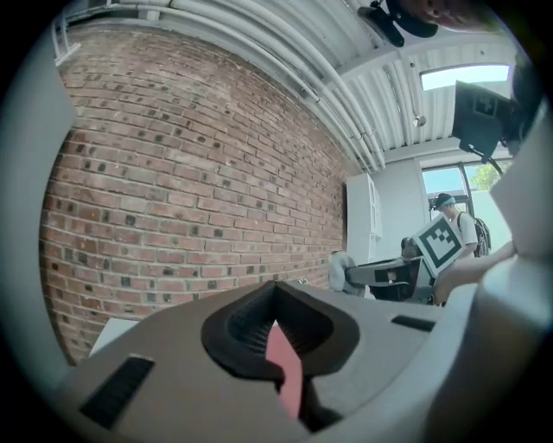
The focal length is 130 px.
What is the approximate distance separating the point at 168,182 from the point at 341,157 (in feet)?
6.265

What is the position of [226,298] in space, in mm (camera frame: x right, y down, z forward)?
(-32, 53, 77)

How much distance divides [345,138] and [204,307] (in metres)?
2.142

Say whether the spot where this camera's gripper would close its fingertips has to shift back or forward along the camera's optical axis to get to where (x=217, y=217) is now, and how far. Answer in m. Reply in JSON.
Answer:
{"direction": "forward", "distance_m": 0.443}

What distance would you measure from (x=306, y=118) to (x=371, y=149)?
1.393m

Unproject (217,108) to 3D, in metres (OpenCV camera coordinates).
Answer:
(-0.309, -0.597, 0.543)

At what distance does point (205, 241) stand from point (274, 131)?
81.7cm

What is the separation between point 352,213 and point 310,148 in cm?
82.7

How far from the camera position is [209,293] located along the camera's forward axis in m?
0.501

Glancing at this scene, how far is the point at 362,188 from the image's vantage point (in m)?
1.264

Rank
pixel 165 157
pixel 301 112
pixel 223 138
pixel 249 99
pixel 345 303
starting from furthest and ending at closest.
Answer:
1. pixel 301 112
2. pixel 249 99
3. pixel 223 138
4. pixel 165 157
5. pixel 345 303

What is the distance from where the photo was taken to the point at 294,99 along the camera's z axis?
1.004 metres

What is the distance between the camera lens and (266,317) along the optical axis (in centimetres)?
9.0

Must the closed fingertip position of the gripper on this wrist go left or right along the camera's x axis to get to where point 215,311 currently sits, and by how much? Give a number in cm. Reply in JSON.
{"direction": "left", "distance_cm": 4.1}

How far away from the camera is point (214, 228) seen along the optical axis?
0.543 metres

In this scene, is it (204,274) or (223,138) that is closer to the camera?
(204,274)

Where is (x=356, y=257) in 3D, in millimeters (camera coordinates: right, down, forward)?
(860, 404, 1208)

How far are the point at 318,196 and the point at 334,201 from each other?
333 millimetres

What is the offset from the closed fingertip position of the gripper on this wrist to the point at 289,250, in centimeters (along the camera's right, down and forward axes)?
(8.6, 15.1, 71.9)

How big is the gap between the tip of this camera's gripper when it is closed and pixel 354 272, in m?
0.163

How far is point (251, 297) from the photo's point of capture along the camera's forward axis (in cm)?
8.0

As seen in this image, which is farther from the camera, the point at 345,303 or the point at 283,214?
the point at 283,214

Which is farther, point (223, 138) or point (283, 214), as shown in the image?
point (283, 214)

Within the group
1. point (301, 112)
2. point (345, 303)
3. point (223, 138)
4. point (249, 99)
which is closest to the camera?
point (345, 303)

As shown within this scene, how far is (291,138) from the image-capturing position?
91.0 centimetres

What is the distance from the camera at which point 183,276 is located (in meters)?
0.442

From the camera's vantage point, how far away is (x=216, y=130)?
1.796 ft
